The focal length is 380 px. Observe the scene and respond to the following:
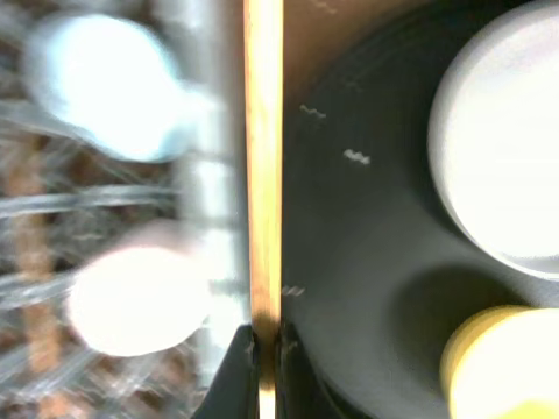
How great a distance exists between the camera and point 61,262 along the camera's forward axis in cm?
28.5

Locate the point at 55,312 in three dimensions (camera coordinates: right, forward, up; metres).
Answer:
(-0.174, 0.287, -0.080)

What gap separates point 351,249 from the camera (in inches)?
11.33

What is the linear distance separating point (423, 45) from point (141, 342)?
10.73 inches

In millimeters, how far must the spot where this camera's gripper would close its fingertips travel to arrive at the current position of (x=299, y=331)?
206

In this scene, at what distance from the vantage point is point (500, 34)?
0.866ft

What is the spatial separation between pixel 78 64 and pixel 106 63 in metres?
0.014

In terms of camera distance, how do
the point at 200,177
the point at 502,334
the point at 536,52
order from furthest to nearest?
1. the point at 536,52
2. the point at 502,334
3. the point at 200,177

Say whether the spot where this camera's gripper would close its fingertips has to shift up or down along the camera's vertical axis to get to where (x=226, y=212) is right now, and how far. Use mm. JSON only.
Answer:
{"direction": "up", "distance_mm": 32}

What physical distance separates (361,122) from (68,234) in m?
0.237

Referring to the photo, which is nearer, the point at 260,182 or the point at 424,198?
the point at 260,182

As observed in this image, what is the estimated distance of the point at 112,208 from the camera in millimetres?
283

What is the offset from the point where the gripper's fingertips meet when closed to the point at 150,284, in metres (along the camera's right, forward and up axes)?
(-0.062, 0.096, -0.004)

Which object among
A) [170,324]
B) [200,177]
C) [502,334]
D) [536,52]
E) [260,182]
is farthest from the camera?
[536,52]

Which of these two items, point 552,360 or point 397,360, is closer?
point 552,360

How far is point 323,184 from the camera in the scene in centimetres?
28.6

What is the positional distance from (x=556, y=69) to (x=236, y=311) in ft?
0.927

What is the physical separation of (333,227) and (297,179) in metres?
0.045

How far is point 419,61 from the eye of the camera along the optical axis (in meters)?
0.280

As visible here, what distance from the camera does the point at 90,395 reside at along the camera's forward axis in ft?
0.960

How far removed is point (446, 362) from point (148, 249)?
0.235 metres

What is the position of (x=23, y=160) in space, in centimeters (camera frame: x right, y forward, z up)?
(-19.6, 28.3, 3.8)

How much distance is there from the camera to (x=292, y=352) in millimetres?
76

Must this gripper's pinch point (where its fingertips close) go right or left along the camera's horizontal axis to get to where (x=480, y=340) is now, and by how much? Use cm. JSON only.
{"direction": "right", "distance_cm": 13.4}

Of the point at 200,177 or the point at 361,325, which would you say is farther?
the point at 361,325

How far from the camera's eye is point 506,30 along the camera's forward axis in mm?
263

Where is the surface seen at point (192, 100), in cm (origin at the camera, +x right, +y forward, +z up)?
(-4.9, 21.3, 6.2)
